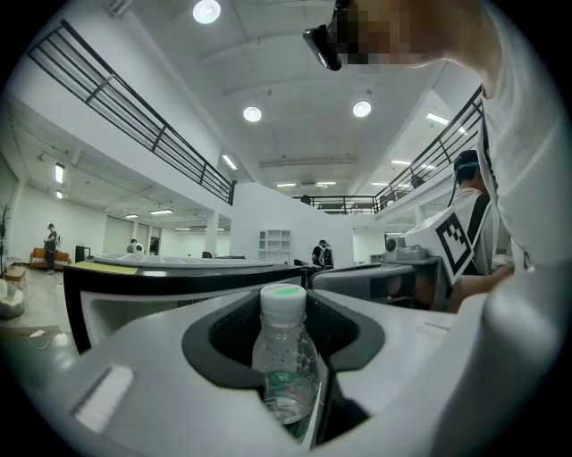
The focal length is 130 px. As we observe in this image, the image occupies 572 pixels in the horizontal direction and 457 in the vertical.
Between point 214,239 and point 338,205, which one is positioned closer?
point 214,239

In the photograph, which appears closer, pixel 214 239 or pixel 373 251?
pixel 214 239

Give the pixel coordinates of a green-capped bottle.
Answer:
(284, 358)

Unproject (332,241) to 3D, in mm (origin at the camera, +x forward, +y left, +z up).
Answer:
(4038, -1573, -508)

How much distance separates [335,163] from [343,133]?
2010 millimetres

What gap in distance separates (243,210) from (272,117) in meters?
3.619

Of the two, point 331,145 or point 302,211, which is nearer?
point 302,211

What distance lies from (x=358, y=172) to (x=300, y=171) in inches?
132.41

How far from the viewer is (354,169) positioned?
6747mm

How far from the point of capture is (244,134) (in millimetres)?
5034

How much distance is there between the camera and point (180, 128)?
2.422 meters

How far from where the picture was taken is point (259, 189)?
4764 mm

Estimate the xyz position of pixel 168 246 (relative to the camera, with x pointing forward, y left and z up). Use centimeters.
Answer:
(601.4, 605.8, -117.1)

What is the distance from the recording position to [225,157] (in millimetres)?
5415

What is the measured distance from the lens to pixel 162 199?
313.3 cm

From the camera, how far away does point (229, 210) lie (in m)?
4.595

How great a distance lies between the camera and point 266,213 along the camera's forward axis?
14.587 feet

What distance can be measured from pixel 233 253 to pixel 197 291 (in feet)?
14.251
